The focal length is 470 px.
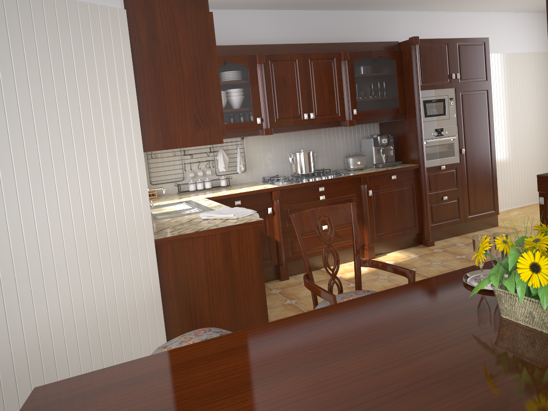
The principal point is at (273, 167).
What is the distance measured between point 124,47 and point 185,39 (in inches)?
13.5

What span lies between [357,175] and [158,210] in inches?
71.8

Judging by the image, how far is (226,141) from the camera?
4.45 meters

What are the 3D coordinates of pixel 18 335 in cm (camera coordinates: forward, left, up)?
(178, 96, -63)

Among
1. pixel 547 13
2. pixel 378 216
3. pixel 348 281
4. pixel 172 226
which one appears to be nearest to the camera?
pixel 172 226

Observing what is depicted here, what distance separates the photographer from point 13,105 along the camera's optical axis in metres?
1.80

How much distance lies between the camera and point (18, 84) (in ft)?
5.96

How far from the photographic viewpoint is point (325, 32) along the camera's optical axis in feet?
15.9

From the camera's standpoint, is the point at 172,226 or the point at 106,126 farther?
the point at 172,226

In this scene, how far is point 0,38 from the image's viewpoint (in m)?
1.77

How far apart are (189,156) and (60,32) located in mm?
2394

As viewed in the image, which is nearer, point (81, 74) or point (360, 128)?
point (81, 74)

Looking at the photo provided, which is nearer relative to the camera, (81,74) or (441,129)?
(81,74)

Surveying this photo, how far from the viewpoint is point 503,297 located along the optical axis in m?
1.24

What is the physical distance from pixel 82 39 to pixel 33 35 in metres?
0.22

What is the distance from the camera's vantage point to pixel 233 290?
2.58m

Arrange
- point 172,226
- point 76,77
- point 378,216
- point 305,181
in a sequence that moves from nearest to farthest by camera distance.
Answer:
point 76,77 < point 172,226 < point 305,181 < point 378,216

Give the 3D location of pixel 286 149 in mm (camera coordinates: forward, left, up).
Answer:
(4702, -120, 185)

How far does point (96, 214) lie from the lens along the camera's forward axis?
208cm

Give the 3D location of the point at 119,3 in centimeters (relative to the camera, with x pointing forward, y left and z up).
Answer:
(223, 73, 77)

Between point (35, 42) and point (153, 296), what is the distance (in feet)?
4.16

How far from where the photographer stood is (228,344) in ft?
4.14

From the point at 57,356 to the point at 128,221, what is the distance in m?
0.62
